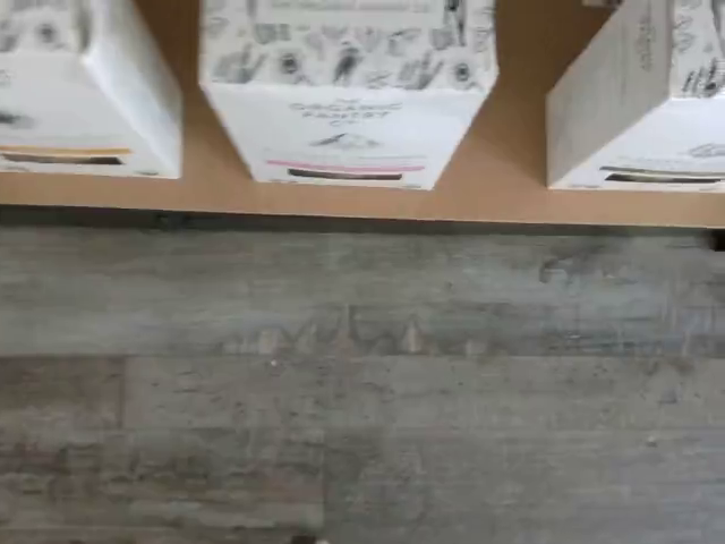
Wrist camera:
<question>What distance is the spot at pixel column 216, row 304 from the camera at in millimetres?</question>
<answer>Depth: 518 mm.</answer>
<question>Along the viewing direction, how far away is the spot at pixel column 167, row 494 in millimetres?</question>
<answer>Depth: 501 mm.</answer>
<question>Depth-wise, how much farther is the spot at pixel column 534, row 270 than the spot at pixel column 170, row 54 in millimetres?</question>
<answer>72 mm.</answer>
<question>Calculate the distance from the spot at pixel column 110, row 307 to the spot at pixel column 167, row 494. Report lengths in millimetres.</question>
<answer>That's roughly 144 mm.</answer>
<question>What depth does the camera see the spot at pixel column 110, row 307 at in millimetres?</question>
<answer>Maybe 514 mm.</answer>
